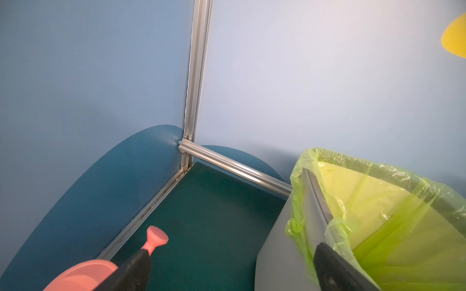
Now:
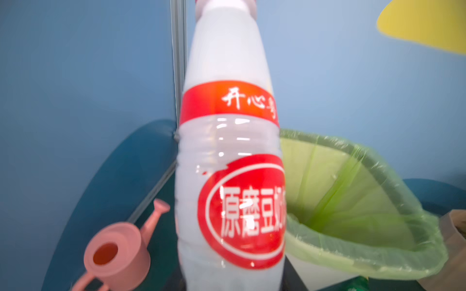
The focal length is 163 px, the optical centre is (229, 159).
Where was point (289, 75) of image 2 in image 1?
[323, 89]
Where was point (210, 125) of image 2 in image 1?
moved
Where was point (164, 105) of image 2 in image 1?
[171, 109]
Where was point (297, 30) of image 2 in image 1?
[341, 37]
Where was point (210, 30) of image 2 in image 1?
moved
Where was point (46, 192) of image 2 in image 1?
out of view
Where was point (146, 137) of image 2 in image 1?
[146, 144]
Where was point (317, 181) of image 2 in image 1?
[359, 220]
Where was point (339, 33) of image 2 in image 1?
[392, 44]
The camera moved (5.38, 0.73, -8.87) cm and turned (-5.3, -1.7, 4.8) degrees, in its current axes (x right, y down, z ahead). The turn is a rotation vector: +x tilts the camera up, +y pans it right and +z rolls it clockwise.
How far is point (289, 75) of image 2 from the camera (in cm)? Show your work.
Same point in image 1: (323, 89)
Lens distortion: small, but non-square pixels can throw off triangulation
Depth ≈ 45.8 cm
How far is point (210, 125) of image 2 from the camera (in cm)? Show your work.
Same point in image 1: it moved, so can't triangulate
Depth ≈ 6.1 cm
